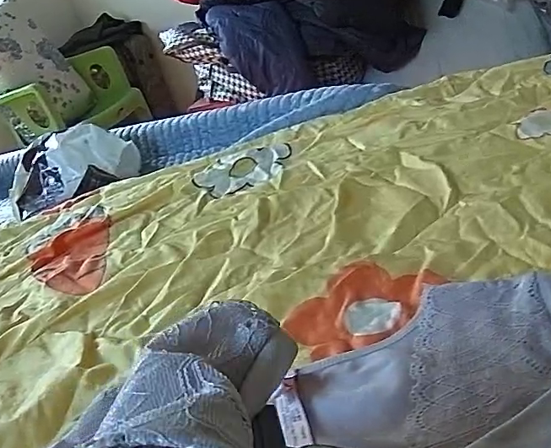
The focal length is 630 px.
1. camera to the yellow flowered quilt seen at (494, 180) distance pls
Report lengths in m.
About 0.447 m.
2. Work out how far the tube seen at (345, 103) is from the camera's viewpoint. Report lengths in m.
Can't see any tube.
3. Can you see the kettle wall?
No.
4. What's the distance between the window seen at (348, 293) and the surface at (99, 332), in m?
Not visible.
